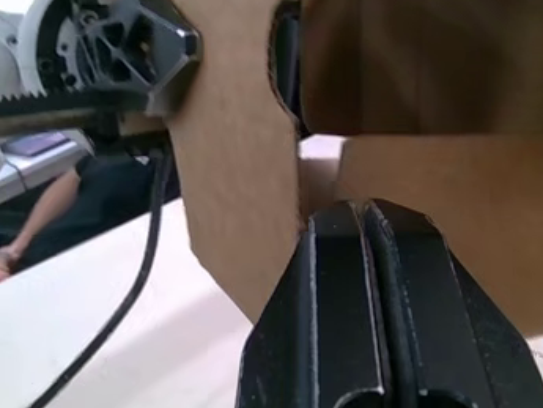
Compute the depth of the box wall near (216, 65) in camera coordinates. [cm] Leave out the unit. 11.7
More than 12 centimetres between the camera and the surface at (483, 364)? No
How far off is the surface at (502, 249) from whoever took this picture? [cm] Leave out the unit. 11.2
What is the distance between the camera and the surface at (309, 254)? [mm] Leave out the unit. 76
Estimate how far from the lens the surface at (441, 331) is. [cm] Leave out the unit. 6.5
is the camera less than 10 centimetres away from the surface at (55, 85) No
